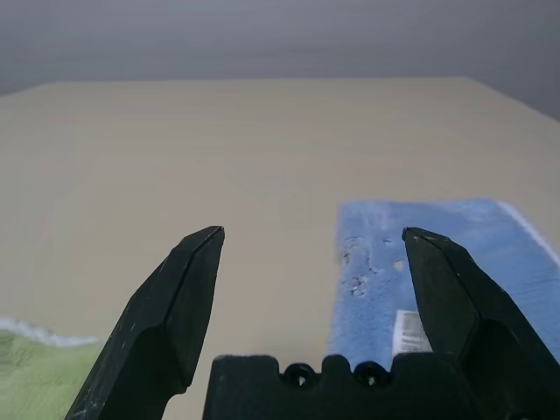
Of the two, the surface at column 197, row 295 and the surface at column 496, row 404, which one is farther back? The surface at column 197, row 295 is farther.
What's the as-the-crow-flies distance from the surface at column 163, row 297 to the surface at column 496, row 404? I get 0.075 metres.
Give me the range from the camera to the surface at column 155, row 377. 0.075 metres from the camera.
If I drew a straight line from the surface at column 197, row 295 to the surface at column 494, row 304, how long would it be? Close to 0.072 metres.
